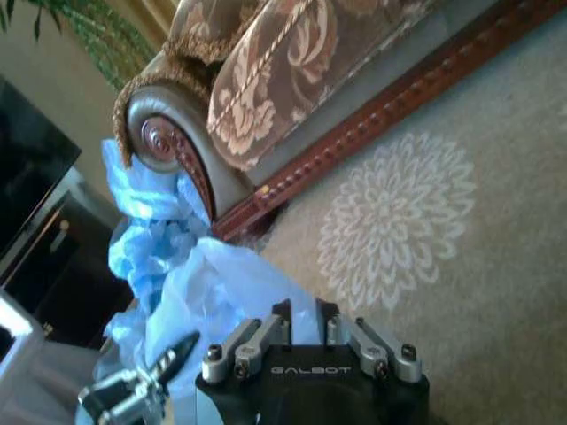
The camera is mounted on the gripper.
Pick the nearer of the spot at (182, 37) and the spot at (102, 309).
The spot at (182, 37)

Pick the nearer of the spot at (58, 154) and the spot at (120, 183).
The spot at (120, 183)

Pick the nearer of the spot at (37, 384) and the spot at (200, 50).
The spot at (200, 50)

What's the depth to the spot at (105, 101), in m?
2.32 m

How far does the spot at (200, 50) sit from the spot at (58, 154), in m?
1.67 m

